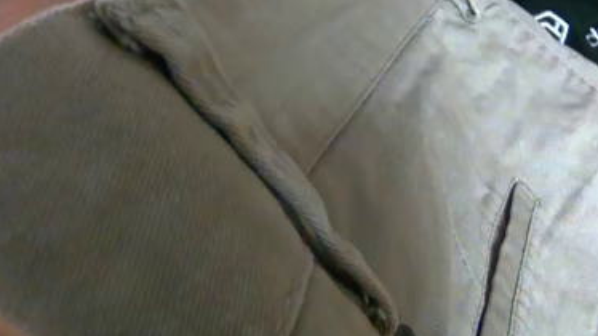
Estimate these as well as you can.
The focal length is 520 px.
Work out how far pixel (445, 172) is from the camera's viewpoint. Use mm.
226 mm

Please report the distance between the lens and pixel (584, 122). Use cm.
23.0 cm

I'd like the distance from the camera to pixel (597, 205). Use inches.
8.9 in

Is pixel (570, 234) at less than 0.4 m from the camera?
yes

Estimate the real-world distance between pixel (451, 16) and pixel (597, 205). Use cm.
11.4 cm

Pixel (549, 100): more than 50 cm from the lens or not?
no

